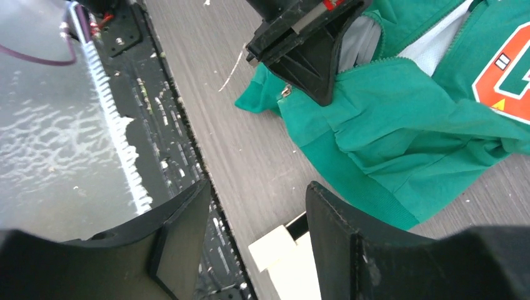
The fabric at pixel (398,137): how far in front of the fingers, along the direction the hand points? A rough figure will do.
5 inches
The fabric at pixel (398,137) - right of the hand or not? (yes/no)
yes
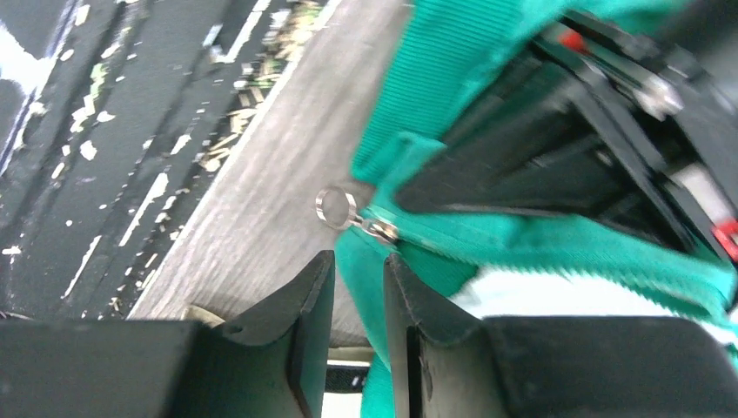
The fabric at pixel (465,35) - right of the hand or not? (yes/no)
yes
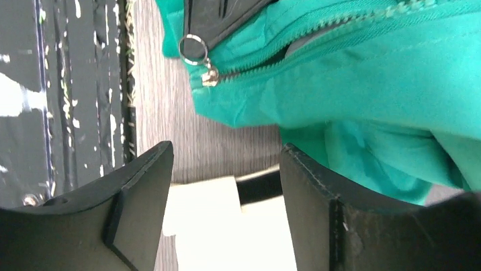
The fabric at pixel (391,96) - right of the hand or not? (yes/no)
yes
